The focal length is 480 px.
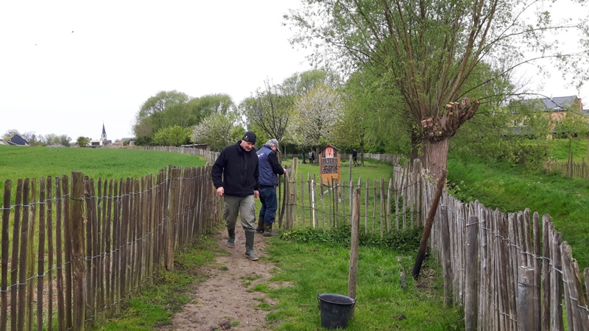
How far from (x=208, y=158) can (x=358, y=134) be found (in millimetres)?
15124

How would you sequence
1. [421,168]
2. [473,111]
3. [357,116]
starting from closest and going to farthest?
[421,168]
[473,111]
[357,116]

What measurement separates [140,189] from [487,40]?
12.5m

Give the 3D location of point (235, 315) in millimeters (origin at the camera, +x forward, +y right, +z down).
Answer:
(5238, -651, 1654)

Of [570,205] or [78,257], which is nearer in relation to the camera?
[78,257]

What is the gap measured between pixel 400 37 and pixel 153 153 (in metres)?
48.0

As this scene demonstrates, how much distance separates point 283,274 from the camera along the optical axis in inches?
270

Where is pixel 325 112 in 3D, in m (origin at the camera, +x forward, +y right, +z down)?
(49.84, 3.27, -5.50)

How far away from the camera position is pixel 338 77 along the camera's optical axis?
706 inches

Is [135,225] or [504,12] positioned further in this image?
[504,12]

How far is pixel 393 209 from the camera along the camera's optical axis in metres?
11.4

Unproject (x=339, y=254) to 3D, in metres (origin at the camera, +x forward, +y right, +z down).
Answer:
(8.04, 0.75, 1.51)

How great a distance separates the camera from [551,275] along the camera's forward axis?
2.82 metres

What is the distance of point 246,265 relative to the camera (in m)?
7.36

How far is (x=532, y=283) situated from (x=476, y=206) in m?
1.60

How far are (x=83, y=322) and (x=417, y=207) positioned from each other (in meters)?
6.12

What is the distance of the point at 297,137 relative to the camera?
173 ft

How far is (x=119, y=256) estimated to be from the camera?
491 cm

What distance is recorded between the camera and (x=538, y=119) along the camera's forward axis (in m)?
14.2

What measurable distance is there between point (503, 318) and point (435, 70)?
11798 millimetres

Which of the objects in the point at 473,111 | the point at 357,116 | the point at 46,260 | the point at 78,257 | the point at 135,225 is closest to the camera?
the point at 78,257

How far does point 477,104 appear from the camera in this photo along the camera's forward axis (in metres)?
11.4

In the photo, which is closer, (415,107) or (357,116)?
(415,107)
